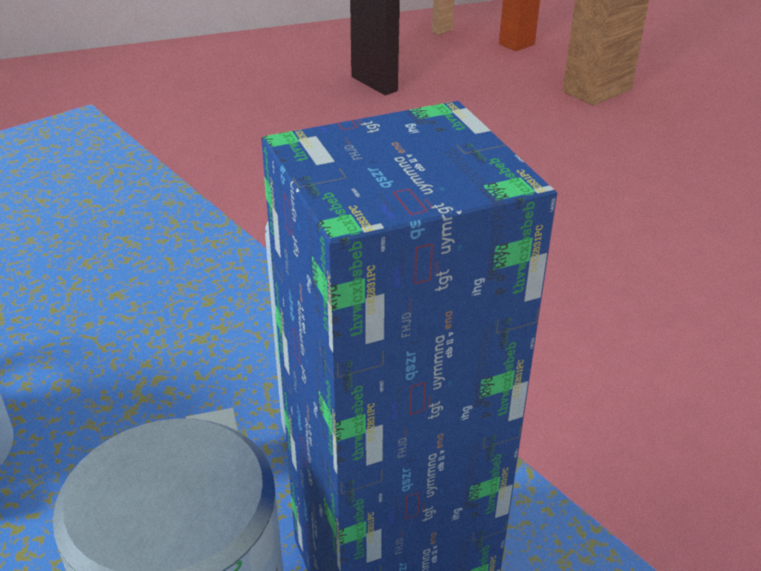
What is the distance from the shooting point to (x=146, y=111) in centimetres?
266.2

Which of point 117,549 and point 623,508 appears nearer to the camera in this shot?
point 117,549

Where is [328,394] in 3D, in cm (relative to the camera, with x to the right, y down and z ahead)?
(-1.6, 3.4, 28.1)

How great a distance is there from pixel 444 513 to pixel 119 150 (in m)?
0.48

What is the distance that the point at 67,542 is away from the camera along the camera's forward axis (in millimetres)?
285

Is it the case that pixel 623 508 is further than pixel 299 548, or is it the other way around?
pixel 623 508

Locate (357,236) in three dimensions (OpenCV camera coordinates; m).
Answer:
(-0.006, -0.013, 0.242)

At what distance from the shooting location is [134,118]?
262.3cm

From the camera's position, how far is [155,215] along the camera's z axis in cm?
63.5

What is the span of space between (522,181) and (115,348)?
1.086 ft

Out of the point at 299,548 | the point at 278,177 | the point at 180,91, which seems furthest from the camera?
the point at 180,91

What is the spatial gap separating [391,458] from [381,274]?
0.08m

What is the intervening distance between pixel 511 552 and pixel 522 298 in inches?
6.94

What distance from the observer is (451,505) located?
1.095 feet

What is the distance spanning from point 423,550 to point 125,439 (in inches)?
4.75

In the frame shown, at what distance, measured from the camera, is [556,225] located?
2188 millimetres

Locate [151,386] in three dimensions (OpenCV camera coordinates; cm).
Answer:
(-12.8, 5.7, 49.6)

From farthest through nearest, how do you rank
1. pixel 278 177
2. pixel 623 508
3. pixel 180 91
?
1. pixel 180 91
2. pixel 623 508
3. pixel 278 177

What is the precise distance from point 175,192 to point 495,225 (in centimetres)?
44.4

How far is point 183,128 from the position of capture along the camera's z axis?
2574 millimetres

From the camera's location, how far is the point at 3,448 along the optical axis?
1.480 feet

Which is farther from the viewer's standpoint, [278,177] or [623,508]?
[623,508]

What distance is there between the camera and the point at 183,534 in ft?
0.94
